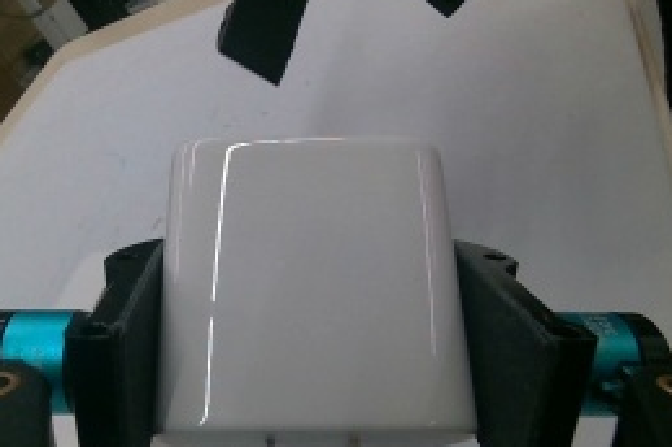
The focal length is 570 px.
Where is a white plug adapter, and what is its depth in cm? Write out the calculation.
Location: (312, 349)
Edge pixels: (164, 293), (457, 293)
Size in pixels = 457 − 164 = 293 px
Actual size ≈ 4.2 cm
Depth = focal length × actual size / size in pixels = 570 × 4.2 / 293 = 8.2 cm
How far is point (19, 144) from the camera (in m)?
0.517
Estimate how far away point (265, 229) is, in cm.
8.1
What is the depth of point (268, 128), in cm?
34.4
